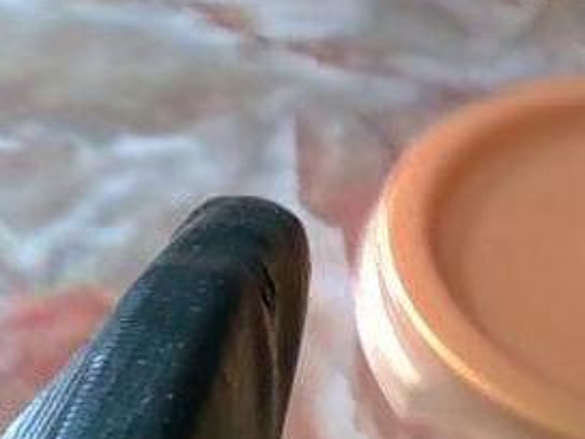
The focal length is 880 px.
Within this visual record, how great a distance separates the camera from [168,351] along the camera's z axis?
0.234 feet

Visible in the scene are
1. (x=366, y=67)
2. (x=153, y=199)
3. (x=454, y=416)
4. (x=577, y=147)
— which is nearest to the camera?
(x=454, y=416)

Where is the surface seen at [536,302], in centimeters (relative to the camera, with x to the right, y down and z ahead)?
(5.1, 1.8, 17.9)

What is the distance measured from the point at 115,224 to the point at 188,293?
0.216 metres

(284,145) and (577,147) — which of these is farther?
(284,145)

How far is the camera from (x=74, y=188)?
30.8cm

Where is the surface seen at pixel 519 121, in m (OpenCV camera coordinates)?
(0.059, -0.026, 0.222)

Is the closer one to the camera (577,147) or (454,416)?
(454,416)

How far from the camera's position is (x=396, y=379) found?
0.174 metres

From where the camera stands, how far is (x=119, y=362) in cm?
7.1

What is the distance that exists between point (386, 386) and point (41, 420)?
0.387ft

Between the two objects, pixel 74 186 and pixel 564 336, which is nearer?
pixel 564 336

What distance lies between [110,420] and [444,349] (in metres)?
0.104

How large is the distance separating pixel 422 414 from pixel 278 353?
0.082m

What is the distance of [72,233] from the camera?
0.288 m

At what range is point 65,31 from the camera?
0.403 meters

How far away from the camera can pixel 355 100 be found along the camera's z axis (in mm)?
344

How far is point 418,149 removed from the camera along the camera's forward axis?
213 millimetres

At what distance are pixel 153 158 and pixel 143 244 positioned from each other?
1.87 inches

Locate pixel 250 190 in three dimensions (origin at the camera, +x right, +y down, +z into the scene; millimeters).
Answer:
(-13, -10, 301)

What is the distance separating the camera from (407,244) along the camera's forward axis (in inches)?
7.30

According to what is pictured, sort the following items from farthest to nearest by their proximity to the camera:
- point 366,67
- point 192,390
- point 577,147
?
point 366,67
point 577,147
point 192,390

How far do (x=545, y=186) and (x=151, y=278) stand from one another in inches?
5.72
